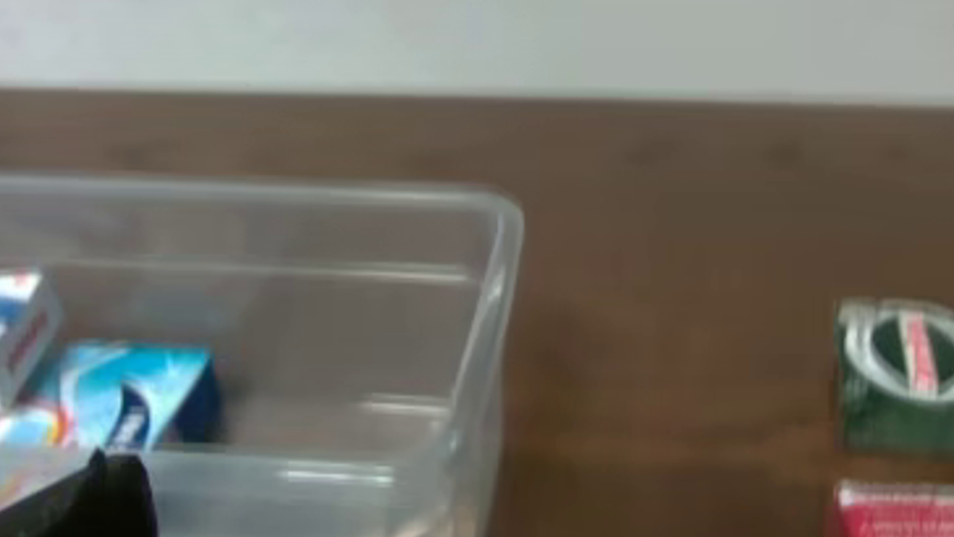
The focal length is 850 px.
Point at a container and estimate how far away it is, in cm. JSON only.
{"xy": [334, 284], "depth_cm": 31.1}
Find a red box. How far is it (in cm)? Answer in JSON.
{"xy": [910, 533], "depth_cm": 24.7}
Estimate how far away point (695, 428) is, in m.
0.336
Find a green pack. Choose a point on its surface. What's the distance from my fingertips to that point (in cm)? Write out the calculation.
Where the fingertips would meet: at (572, 531), depth ≈ 9.5 cm
Green pack: at (929, 404), depth ≈ 31.1 cm
Forward = object depth - fingertip depth = 31.1 - 9.5 = 21.6 cm
Right of the fingertips ≈ 13.0 cm
Down from the fingertips ≈ 3.3 cm
Straight-line distance = √(forward² + right² + down²) = √(21.6² + 13.0² + 3.3²) = 25.4 cm
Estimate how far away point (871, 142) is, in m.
0.548
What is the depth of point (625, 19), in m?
0.575
